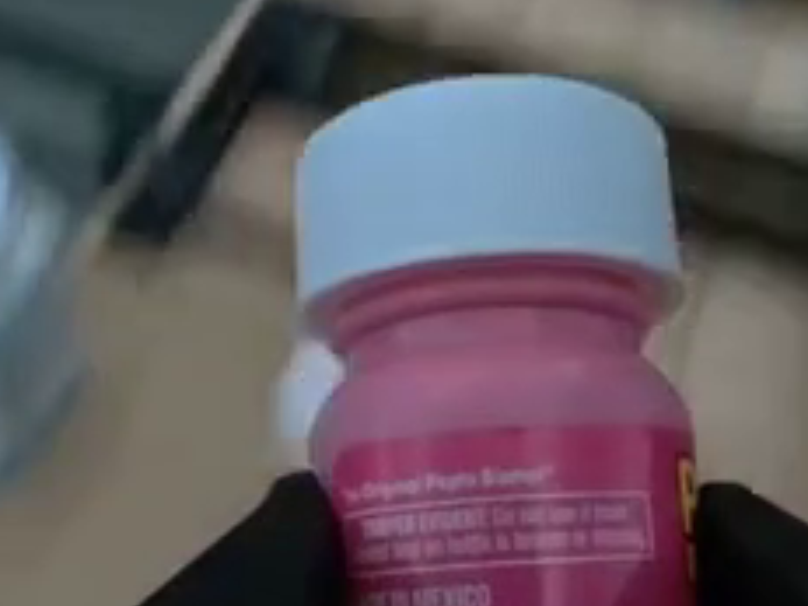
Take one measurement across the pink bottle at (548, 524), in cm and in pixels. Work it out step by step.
True size ≈ 2.9 cm
Endpoints: (344, 533), (686, 519)
Size in pixels = √((686 - 344)² + (533 - 519)²) = 342 px
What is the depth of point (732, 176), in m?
0.575
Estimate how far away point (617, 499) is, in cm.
9.2
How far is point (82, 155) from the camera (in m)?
1.722
